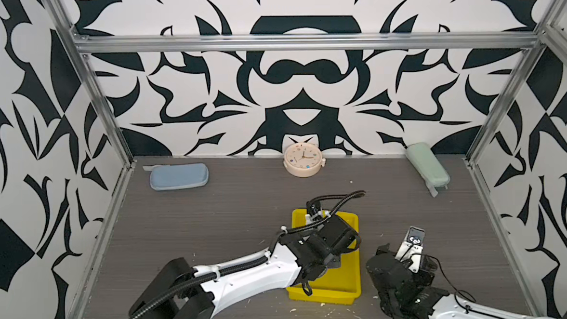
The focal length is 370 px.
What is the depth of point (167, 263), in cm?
49.3
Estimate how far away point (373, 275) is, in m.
0.692
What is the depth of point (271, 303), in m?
0.913
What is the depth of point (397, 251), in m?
0.777
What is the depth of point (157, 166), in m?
1.181
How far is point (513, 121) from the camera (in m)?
1.083
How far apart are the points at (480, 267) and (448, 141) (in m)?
0.453
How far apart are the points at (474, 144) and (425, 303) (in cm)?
79.8
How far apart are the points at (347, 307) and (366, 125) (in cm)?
58.9
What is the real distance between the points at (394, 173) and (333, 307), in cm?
51.8
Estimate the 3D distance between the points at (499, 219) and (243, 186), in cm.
80.6
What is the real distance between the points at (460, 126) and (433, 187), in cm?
24.7
